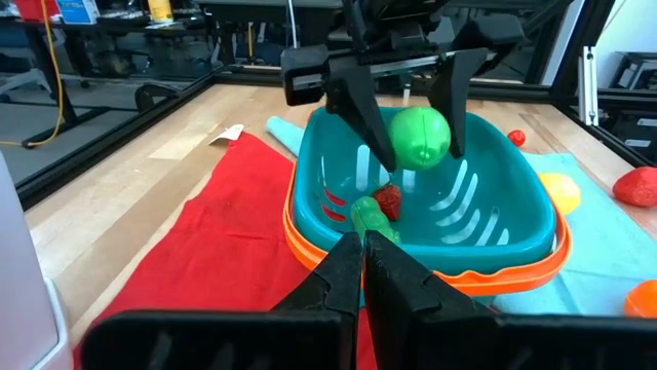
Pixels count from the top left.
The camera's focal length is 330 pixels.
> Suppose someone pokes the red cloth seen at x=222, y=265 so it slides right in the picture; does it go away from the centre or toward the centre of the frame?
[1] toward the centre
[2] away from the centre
1
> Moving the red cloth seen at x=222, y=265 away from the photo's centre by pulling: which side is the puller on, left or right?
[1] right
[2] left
2
